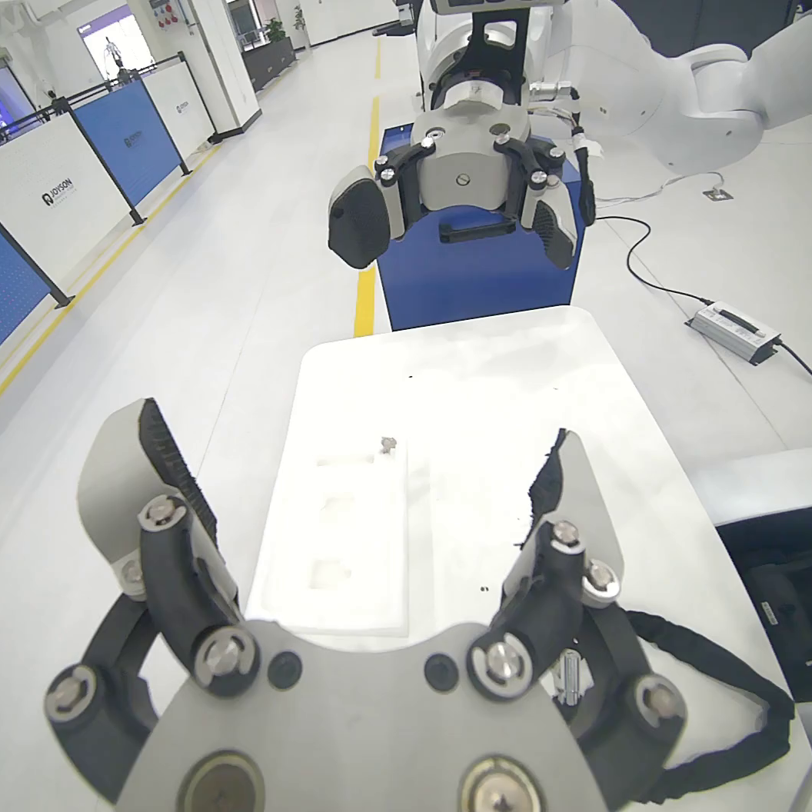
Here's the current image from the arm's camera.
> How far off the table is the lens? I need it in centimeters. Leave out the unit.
50.1
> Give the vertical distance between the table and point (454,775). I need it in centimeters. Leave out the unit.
43.6
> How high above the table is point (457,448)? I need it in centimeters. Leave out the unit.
0.0
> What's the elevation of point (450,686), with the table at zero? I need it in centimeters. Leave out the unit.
43.2
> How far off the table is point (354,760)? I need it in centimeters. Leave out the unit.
43.8
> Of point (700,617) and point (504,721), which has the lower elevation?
point (700,617)
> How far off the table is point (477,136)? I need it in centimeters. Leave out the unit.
43.4
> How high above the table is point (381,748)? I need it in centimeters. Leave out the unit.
43.7
